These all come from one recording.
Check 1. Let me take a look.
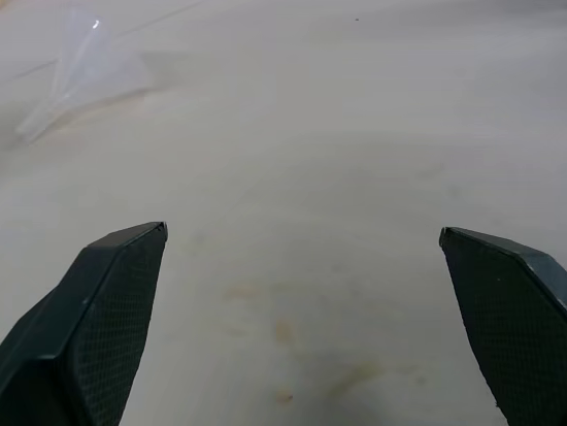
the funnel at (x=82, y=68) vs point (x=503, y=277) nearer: point (x=503, y=277)
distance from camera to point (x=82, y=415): 0.06 meters
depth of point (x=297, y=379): 0.11 meters
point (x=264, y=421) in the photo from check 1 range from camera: 0.10 meters
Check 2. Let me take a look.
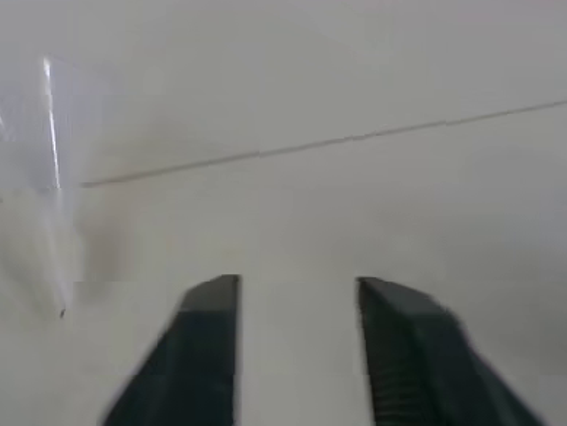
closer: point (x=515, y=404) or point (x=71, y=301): point (x=515, y=404)
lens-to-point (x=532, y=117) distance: 0.26 meters
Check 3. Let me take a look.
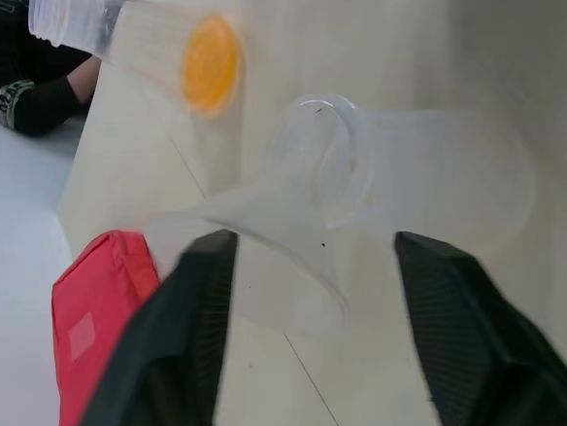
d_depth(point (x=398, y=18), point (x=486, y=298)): 0.18 meters
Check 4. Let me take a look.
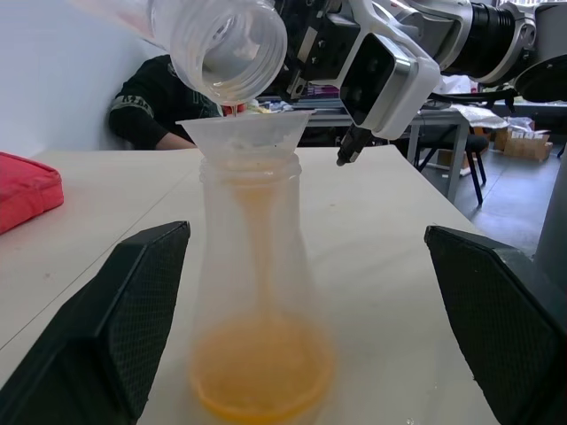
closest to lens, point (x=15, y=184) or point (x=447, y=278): point (x=447, y=278)
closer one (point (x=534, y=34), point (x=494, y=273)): point (x=494, y=273)
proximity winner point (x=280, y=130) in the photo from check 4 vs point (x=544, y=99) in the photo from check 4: point (x=280, y=130) in the photo from check 4
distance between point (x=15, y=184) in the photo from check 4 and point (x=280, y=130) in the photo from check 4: 0.44 meters
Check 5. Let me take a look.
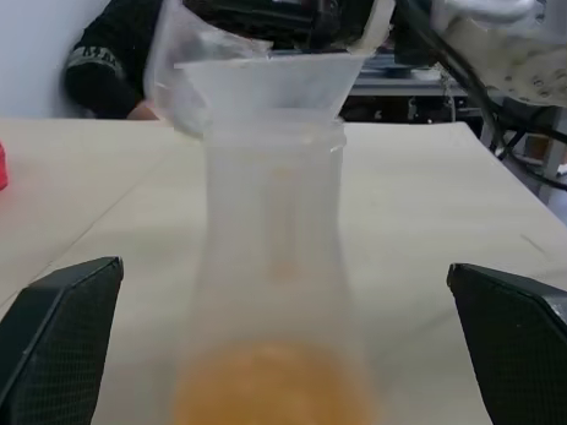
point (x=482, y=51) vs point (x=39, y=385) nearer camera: point (x=39, y=385)
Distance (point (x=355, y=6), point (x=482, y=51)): 0.08 meters
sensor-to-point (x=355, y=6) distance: 0.24 meters
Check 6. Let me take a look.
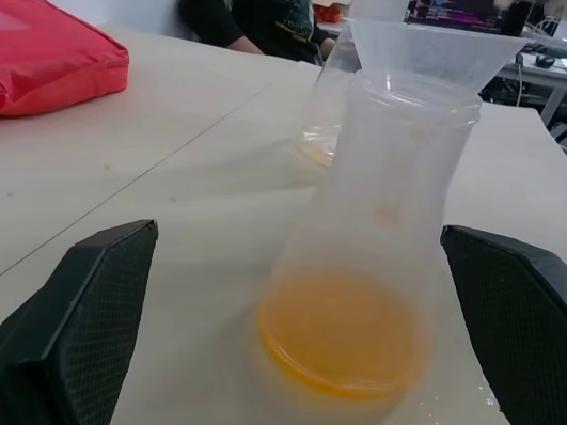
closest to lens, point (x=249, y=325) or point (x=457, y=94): point (x=457, y=94)
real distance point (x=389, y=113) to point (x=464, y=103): 0.02 meters
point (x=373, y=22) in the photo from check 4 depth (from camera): 0.18 meters
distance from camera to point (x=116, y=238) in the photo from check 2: 0.18 meters
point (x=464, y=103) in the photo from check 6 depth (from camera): 0.13 meters
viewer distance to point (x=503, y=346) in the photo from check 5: 0.08 meters
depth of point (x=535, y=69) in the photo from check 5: 0.28 meters
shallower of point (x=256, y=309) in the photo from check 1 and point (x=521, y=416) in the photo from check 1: point (x=521, y=416) in the photo from check 1
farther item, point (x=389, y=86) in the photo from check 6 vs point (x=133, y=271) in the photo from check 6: point (x=389, y=86) in the photo from check 6
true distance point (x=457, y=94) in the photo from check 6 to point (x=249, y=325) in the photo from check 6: 0.14 meters
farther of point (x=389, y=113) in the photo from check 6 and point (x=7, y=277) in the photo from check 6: point (x=7, y=277) in the photo from check 6
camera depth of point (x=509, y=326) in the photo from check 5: 0.08 meters
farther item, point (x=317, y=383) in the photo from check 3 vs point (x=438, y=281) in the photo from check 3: point (x=317, y=383) in the photo from check 3
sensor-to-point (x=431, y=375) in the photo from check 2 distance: 0.07 meters
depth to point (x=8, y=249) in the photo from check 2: 0.17 meters
